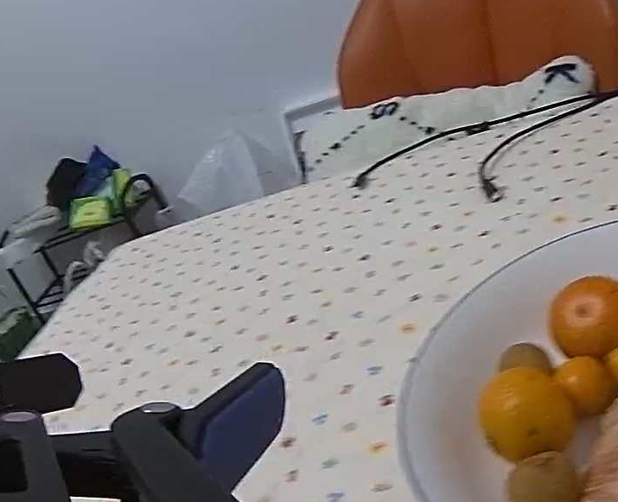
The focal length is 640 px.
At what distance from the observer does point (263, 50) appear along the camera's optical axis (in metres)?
1.822

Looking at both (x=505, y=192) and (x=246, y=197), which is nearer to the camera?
(x=505, y=192)

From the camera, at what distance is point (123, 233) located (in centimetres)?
200.2

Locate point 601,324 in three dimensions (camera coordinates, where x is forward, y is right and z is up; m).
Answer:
(0.249, 0.120, -0.032)

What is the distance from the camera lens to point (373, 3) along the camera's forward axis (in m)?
0.996

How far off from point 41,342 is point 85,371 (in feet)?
0.397

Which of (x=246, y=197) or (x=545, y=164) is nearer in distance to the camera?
(x=545, y=164)

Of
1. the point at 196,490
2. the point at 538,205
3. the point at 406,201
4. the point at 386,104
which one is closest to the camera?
the point at 196,490

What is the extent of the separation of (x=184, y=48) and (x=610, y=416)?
6.029ft

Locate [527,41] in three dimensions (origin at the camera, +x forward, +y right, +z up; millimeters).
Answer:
(883, 316, 312)

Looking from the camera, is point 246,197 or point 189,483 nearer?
point 189,483

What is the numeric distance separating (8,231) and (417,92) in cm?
175.8

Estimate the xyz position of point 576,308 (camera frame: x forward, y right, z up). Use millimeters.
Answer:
(258, 113, -25)

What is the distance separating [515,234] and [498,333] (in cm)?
13.2

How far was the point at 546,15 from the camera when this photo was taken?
83.9cm

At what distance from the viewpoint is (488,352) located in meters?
0.286

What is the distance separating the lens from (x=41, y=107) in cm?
206.4

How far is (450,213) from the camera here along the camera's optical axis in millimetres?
468

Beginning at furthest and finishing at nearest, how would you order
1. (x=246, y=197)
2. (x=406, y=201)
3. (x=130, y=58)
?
(x=130, y=58) → (x=246, y=197) → (x=406, y=201)

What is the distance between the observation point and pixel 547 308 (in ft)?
0.968

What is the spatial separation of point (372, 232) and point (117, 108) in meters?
1.717

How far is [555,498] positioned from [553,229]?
0.735 feet

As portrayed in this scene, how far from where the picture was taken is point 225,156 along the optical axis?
1762mm
